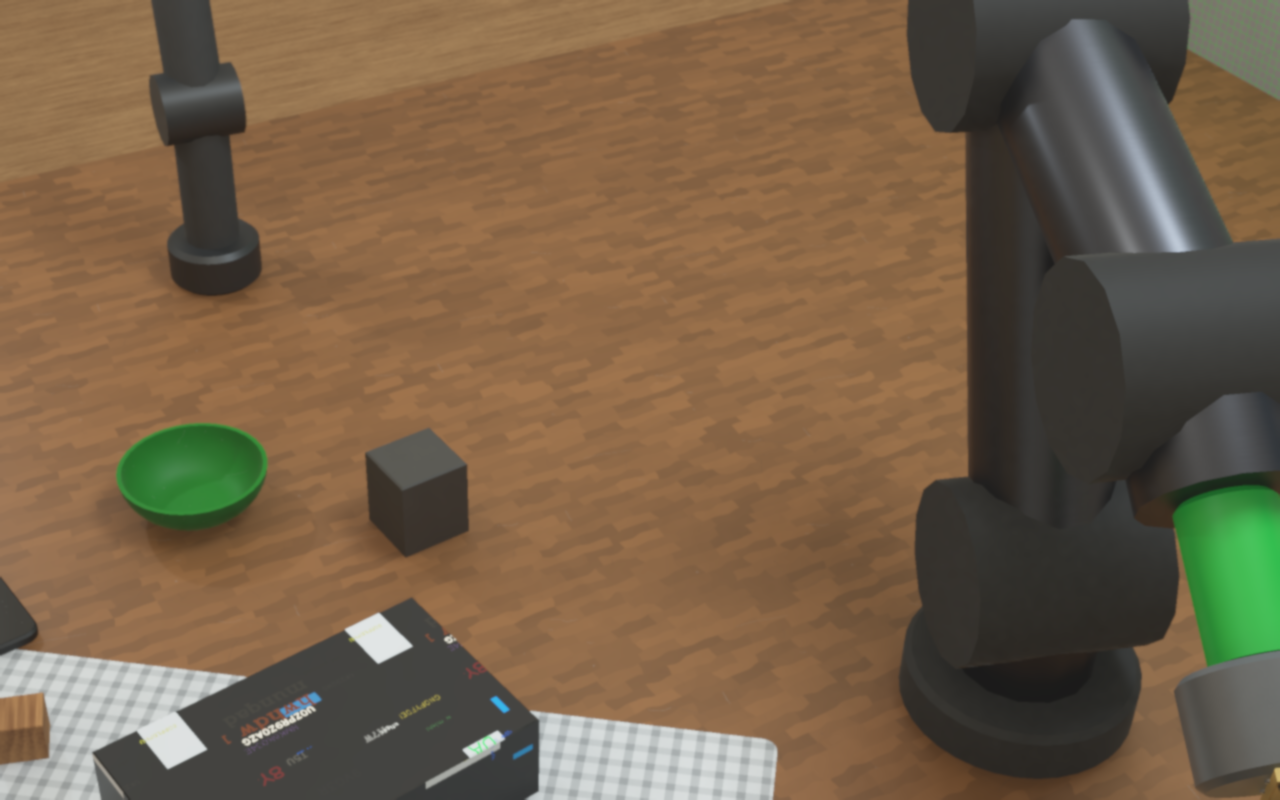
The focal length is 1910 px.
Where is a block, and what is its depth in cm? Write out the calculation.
Location: (417, 492)
Opposite edges: (398, 440), (437, 543)
Apparent size = √((437 − 398)² + (543 − 440)²) = 110 px
Real size ≈ 7.1 cm
Distance from the camera = focal length × real size ÷ apparent size = 1910 × 7.1 ÷ 110 = 123.3 cm
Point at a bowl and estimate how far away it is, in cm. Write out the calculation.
Location: (192, 475)
Opposite edges: (116, 477), (265, 477)
Apparent size = 265 − 116 = 149 px
Real size ≈ 9.5 cm
Distance from the camera = focal length × real size ÷ apparent size = 1910 × 9.5 ÷ 149 = 121.8 cm
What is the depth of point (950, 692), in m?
1.092
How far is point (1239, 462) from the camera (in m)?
0.836
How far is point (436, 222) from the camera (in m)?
1.559
